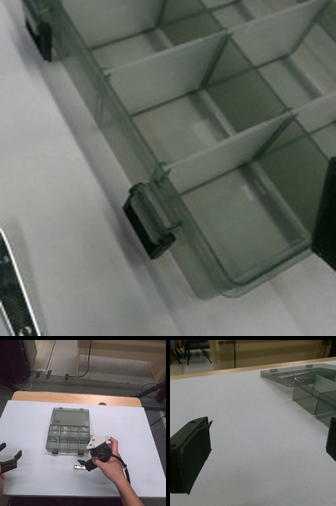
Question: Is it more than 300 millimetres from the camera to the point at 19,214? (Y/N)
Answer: N

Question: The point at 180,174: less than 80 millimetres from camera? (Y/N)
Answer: N

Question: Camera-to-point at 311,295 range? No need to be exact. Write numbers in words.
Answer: One hundred eighty-five millimetres

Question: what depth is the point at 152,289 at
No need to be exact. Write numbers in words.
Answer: One hundred sixty-eight millimetres

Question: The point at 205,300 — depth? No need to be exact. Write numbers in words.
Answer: One hundred seventy-two millimetres

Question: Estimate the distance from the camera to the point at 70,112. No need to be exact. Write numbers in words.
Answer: One hundred ninety-nine millimetres

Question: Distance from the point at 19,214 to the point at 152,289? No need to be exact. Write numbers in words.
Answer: Sixty-seven millimetres

